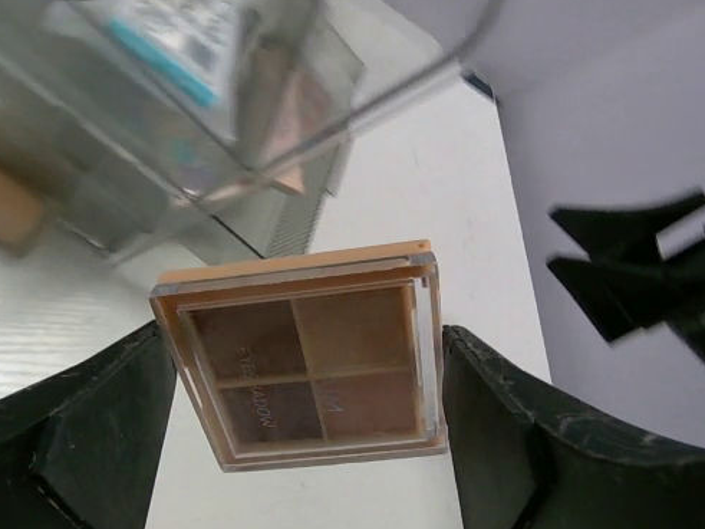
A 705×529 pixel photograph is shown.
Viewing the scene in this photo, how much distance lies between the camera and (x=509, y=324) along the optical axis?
79.6cm

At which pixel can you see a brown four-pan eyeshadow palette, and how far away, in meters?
(303, 354), 0.141 meters

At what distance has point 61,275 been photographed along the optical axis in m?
0.352

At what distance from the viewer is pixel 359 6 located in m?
0.718

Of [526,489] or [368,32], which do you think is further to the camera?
[368,32]

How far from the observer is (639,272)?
41.4cm

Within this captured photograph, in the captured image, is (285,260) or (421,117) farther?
(421,117)

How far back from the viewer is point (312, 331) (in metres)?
0.136

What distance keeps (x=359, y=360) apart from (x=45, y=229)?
0.960 feet

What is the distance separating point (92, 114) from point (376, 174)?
15.49 inches

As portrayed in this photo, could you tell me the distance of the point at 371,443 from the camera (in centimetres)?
16.0

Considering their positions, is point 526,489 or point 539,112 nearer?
point 526,489

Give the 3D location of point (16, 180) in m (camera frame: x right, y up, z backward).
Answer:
(-0.200, 0.050, -0.325)

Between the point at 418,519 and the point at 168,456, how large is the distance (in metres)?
0.282

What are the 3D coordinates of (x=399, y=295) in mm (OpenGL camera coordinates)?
(11, -7, -131)

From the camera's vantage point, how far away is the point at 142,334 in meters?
0.130

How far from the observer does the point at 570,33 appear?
0.892 metres

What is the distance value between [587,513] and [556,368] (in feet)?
2.946
